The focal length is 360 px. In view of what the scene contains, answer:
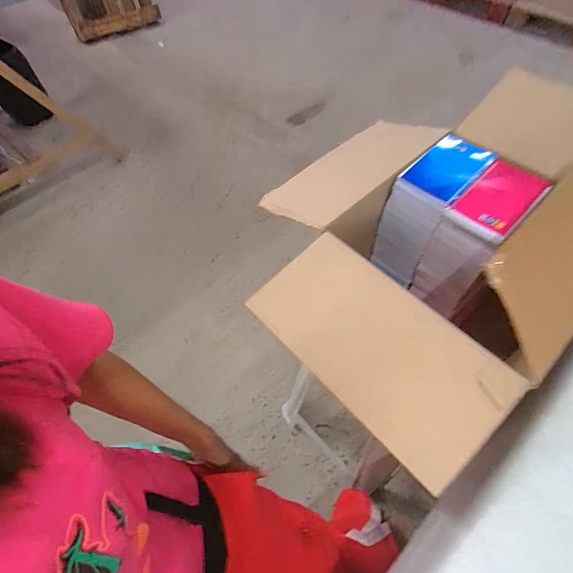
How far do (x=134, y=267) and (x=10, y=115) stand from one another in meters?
1.330

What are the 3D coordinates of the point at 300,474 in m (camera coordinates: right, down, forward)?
(0.041, 0.565, 1.090)

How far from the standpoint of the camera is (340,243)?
45.3 centimetres

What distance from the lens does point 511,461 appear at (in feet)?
1.129

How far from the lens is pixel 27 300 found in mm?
231

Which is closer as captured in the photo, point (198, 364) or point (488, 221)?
point (488, 221)

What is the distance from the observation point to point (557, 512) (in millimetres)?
321

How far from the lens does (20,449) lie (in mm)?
184

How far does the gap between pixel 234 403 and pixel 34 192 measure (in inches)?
54.25

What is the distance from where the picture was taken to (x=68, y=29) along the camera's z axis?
217.7 cm

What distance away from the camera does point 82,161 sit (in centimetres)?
175.0

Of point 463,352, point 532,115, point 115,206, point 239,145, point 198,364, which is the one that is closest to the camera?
point 463,352

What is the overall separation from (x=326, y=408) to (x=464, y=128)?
2.915ft

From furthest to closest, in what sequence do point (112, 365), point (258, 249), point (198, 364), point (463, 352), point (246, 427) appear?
point (258, 249), point (198, 364), point (246, 427), point (112, 365), point (463, 352)

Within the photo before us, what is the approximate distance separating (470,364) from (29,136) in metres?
2.097

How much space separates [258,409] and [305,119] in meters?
1.682

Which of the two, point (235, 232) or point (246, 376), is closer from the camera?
point (246, 376)

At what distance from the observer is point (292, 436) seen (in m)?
1.136

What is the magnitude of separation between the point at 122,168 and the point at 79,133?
9.95 inches

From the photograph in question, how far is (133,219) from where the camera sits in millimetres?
1696

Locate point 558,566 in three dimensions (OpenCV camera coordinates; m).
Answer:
(0.224, 0.231, 0.299)

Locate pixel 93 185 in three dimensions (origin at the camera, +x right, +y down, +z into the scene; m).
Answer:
(-0.927, -0.486, 1.740)

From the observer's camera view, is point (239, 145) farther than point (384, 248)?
Yes
